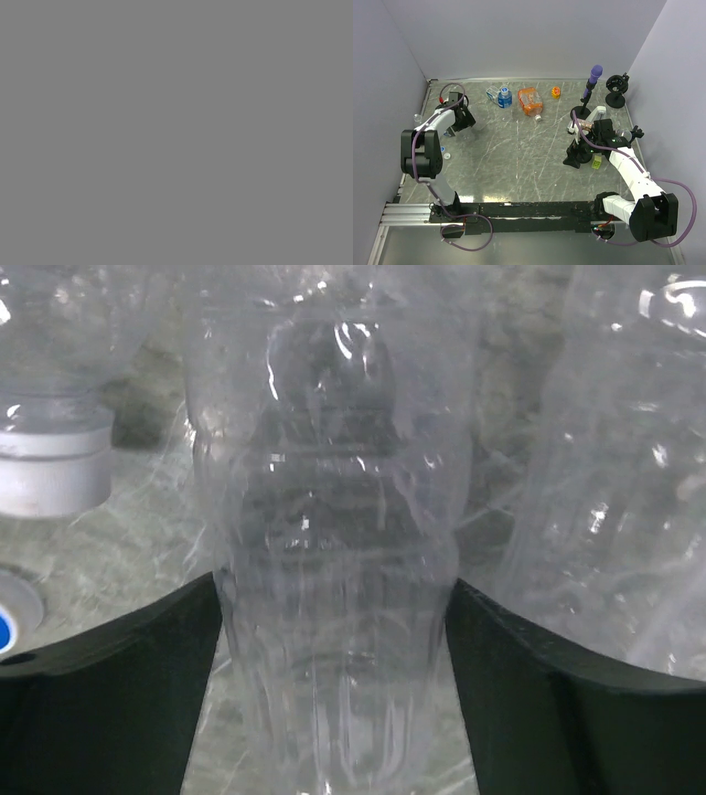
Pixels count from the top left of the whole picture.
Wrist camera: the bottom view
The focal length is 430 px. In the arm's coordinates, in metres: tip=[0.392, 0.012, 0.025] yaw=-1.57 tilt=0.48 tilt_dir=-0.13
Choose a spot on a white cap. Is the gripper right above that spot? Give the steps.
White cap: at (50, 468)
Where the gripper would land: (334, 578)
Offset right in the image ≈ -0.067 m
Offset up in the image ≈ 0.049 m
Image right, in the arm's axes = (cos(yaw), sin(yaw)) = (cos(-1.57), sin(-1.57)) = (0.001, -1.000)
Image up, in the arm's axes = (-sin(yaw), cos(yaw)) = (1.000, 0.001)
Move = offset right × image right + offset up × image up = -0.067 × (0.001, -1.000) + 0.049 × (1.000, 0.001) = (0.049, 0.067) m
Goal = tip + move = (0.392, 0.012) + (0.049, 0.067) = (0.441, 0.079) m
Length of the move = √(0.049² + 0.067²) = 0.083 m
Lined up (within 0.02 m)? 0.083 ≥ 0.02, so no
